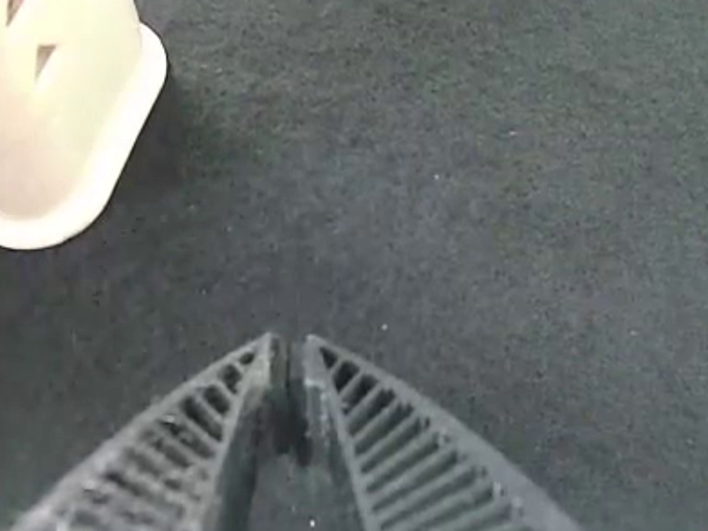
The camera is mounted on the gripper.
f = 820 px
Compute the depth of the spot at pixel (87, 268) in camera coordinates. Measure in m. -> 0.182
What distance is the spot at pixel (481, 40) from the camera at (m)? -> 0.212
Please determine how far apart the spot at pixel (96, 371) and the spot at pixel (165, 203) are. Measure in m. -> 0.041
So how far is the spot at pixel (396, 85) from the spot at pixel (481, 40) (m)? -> 0.027
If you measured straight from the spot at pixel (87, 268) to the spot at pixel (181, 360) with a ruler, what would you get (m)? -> 0.031
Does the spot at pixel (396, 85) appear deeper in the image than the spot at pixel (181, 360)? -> yes
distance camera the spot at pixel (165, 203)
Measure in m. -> 0.189
